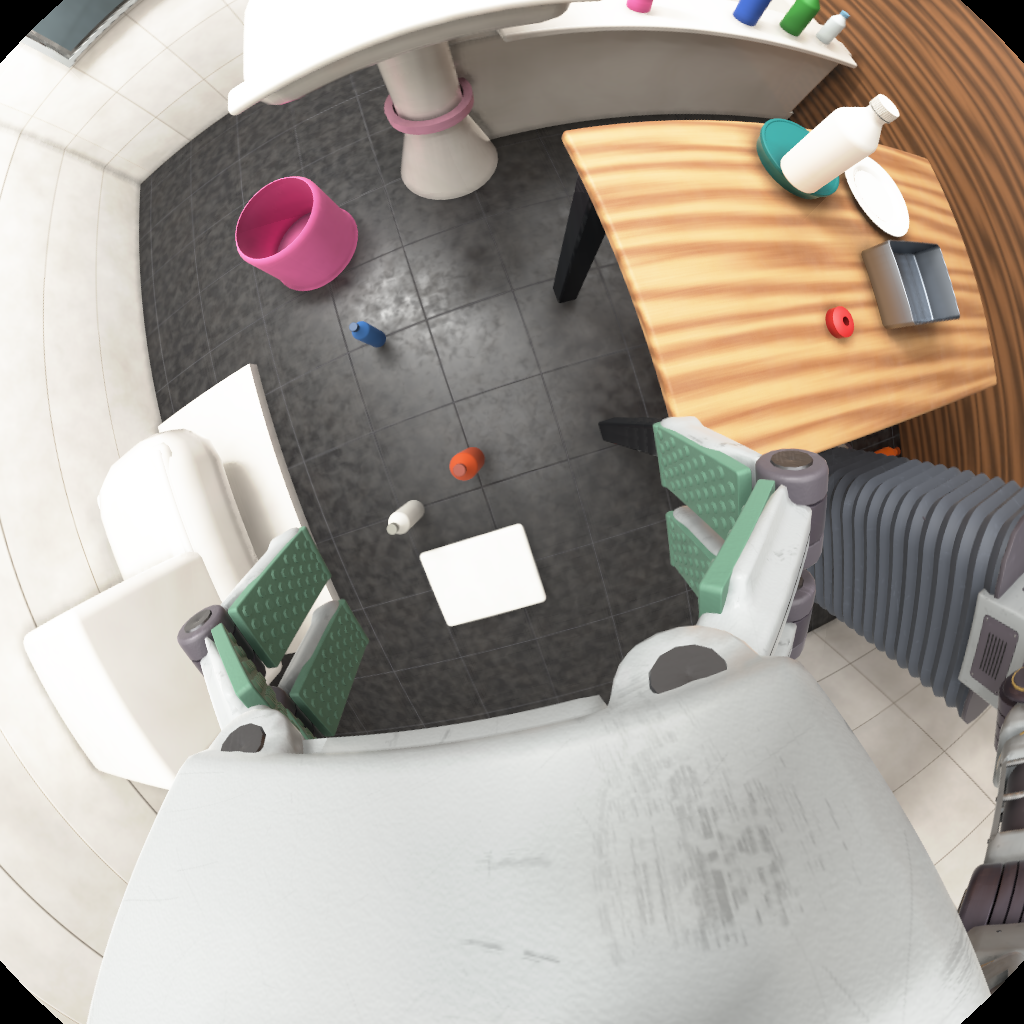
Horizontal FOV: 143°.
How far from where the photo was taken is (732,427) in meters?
0.523

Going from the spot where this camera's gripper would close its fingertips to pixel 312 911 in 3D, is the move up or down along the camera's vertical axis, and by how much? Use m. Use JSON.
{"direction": "down", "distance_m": 0.022}

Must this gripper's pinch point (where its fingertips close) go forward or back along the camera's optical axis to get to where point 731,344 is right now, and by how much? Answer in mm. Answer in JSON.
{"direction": "forward", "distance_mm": 367}

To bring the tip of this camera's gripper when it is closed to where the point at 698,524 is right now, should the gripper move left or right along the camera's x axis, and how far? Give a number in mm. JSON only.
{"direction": "right", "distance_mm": 61}

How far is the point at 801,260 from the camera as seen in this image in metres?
0.454

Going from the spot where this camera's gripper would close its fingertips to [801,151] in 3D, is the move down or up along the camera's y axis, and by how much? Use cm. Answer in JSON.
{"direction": "up", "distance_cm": 53.2}

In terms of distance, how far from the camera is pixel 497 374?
1.280m

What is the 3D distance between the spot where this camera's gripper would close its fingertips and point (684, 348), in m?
0.504

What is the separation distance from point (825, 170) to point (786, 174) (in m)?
0.077

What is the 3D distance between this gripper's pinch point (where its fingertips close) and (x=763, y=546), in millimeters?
88

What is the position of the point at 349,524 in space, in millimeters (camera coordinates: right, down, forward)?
(-590, 45, 1410)

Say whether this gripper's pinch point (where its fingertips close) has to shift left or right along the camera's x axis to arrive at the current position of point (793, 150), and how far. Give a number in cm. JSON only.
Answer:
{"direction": "right", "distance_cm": 42.7}

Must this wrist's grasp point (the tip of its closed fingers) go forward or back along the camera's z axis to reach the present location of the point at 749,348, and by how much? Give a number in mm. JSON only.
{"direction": "forward", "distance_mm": 367}

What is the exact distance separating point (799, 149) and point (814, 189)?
7.5 centimetres

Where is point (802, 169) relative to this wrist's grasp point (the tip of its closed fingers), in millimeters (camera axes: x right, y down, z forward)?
(434, -516, 213)

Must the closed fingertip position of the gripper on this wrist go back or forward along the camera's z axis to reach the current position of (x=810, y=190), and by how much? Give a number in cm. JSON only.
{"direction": "forward", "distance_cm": 24.5}

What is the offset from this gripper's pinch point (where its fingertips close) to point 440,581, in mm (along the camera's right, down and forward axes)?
(-244, 233, 1281)

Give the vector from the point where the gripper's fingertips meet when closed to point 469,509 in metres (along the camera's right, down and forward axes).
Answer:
(-0.138, -0.019, 1.255)

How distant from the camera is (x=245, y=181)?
1.087 metres

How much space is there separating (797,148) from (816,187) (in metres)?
0.070
